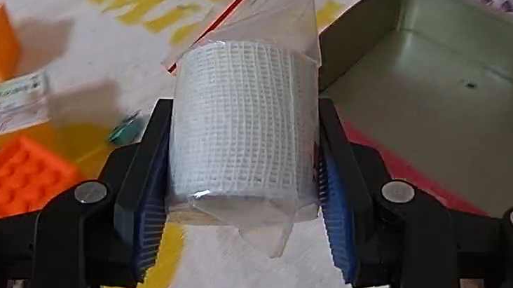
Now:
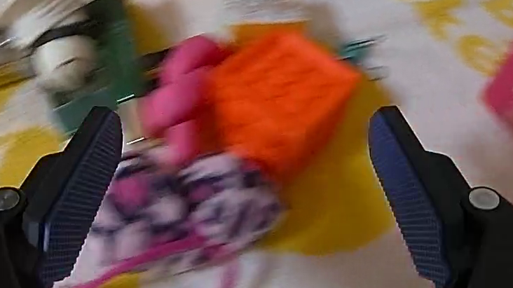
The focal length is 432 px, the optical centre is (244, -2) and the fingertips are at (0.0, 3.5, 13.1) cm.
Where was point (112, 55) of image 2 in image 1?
out of view
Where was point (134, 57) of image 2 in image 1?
out of view
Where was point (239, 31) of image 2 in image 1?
out of view
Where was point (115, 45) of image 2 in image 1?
out of view
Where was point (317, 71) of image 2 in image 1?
[45, 170]
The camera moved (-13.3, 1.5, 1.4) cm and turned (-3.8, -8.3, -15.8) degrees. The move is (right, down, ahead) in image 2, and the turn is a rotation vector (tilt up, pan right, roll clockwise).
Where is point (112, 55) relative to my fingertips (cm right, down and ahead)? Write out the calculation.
In image 1: out of view, so can't triangulate
Estimated depth ~ 22.8 cm
Right of the camera ~ -7.3 cm
Down from the camera ~ 3.1 cm
Offset = (right, down, depth) - fingertips = (-7.3, 3.1, 22.8) - (0.0, 3.5, 13.1) = (-7.3, -0.4, 9.7) cm
Between the fingers? no
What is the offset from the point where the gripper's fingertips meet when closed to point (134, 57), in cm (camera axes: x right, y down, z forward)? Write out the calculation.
In image 1: out of view, so can't triangulate
Estimated depth ~ 23.0 cm
Right of the camera ~ -6.1 cm
Down from the camera ~ 3.3 cm
Offset = (right, down, depth) - fingertips = (-6.1, 3.3, 23.0) - (0.0, 3.5, 13.1) = (-6.1, -0.2, 9.9) cm
Between the fingers? no
